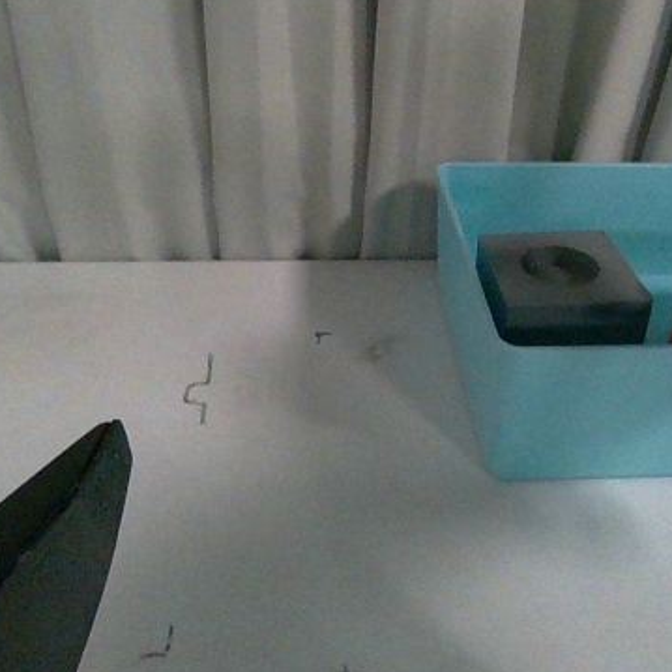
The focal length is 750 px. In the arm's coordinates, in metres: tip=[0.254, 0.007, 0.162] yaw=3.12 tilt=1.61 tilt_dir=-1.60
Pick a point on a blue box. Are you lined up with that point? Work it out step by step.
Blue box: pixel (646, 410)
Where the gripper would land if lowered straight down: below the image
Error right in the image ≈ 0.162 m
Error up in the image ≈ 0.243 m
Image right, in the arm's axes = (cos(yaw), sin(yaw)) = (cos(3.12), sin(3.12)) = (-1.000, 0.022)
Image up, in the arm's axes = (-sin(yaw), cos(yaw)) = (-0.022, -1.000)
Move = error right * image right + error up * image up = 0.162 * (-1.000, 0.022) + 0.243 * (-0.022, -1.000) = (-0.167, -0.239) m
Target = tip + move = (0.254, 0.007) + (-0.167, -0.239) = (0.087, -0.232) m
Distance to move = sqrt((-0.167)^2 + (-0.239)^2) = 0.292 m
Lined up (within 0.02 m)? 0.292 >= 0.02, so no
